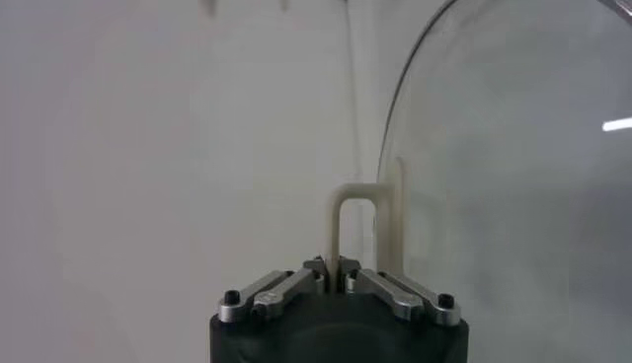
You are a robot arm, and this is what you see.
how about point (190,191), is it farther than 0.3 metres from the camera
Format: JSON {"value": true}
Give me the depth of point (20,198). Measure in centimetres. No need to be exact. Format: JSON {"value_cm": 56}
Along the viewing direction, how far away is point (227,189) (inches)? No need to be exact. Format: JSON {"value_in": 22}
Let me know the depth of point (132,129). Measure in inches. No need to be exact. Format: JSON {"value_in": 22}
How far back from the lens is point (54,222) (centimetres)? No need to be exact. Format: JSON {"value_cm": 56}
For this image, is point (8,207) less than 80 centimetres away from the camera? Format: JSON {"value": true}
